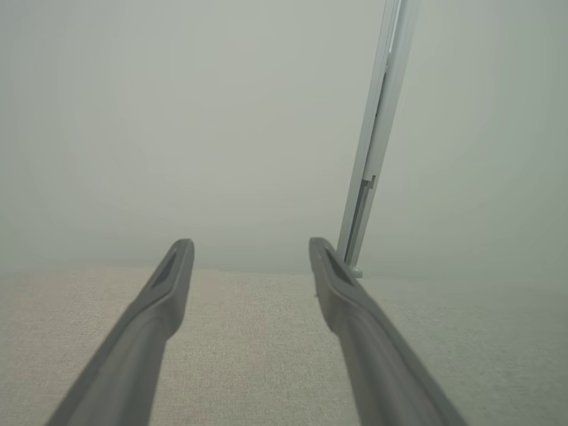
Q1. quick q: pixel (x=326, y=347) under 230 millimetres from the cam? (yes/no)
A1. No

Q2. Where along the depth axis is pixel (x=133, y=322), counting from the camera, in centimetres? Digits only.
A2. 6.6

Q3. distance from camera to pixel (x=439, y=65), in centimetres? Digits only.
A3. 64.9

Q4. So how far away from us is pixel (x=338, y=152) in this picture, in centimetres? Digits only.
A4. 68.3

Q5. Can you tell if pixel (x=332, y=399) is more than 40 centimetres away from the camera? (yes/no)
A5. No

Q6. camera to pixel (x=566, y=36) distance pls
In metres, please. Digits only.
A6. 0.661

